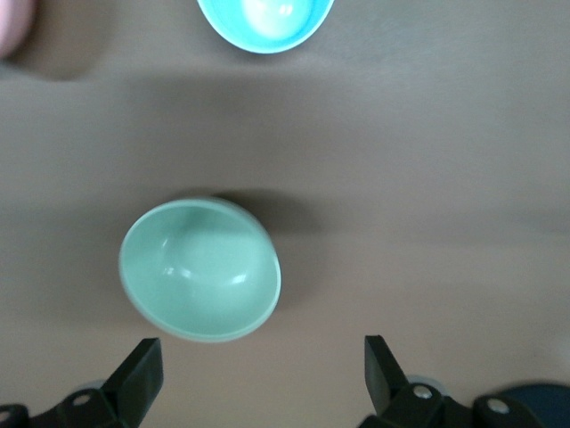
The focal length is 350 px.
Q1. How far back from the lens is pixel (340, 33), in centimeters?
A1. 25.6 centimeters.

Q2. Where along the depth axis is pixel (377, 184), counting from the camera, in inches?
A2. 11.8 inches.

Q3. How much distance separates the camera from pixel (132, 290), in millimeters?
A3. 298 millimeters.

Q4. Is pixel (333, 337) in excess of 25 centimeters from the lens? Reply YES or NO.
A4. YES.

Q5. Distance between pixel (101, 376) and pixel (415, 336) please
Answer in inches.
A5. 14.7 inches.

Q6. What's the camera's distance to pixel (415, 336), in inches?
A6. 14.3 inches.

